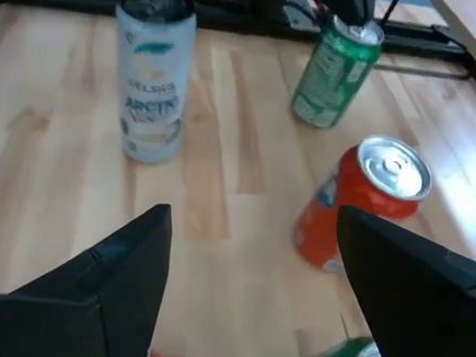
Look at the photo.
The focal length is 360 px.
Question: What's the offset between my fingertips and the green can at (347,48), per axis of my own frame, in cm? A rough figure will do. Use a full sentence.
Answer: Along the gripper's own axes, the green can at (347,48) is offset from the fingertips by 10cm to the right, 4cm up and 27cm forward.

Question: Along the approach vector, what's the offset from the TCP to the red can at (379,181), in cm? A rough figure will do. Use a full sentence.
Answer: Along the tool axis, the red can at (379,181) sits beyond the tool tip by 12cm.

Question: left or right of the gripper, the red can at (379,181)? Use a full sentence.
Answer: With respect to the fingers, the red can at (379,181) is located on the right.

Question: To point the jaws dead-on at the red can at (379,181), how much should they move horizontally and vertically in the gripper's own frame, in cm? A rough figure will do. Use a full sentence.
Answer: In the gripper frame, pointing the fingers straight at the red can at (379,181) calls for a shift of 9cm to the right and 4cm down.

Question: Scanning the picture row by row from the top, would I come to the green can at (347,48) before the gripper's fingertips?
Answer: Yes.

